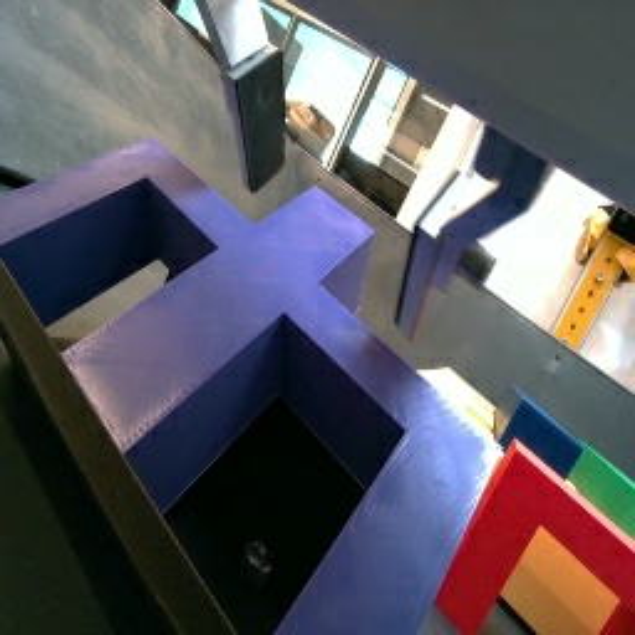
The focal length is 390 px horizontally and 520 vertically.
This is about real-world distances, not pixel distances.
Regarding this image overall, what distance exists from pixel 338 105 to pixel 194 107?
279.4cm

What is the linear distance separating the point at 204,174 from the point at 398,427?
0.371 meters

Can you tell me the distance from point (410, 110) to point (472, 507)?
113.59 inches

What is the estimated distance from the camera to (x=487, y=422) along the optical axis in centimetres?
30.1

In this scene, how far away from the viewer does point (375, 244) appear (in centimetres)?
59.7

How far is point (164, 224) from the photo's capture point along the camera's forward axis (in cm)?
14.8

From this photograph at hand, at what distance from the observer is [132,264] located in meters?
0.159

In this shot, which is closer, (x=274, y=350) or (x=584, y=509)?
(x=274, y=350)

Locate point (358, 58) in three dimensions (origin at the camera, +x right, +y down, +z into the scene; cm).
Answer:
(36.8, -149.6, 296.5)

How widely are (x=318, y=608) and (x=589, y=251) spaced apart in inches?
24.24

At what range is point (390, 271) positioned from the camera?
0.580 m

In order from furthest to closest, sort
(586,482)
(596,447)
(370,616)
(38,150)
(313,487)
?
(596,447), (586,482), (38,150), (313,487), (370,616)

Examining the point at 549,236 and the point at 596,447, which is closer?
the point at 596,447

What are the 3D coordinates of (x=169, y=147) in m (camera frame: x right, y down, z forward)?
(-0.137, -0.124, 0.375)

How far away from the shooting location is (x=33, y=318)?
0.089m

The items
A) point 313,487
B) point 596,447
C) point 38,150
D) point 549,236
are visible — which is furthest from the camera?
point 549,236

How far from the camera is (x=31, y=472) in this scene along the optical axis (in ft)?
0.246

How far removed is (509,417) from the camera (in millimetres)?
244

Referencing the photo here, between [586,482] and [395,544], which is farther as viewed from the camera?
[586,482]

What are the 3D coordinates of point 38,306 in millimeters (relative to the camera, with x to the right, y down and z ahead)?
(-96, -3, 135)

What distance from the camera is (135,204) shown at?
0.478 ft

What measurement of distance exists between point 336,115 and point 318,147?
22.7cm

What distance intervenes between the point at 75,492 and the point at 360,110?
10.055ft
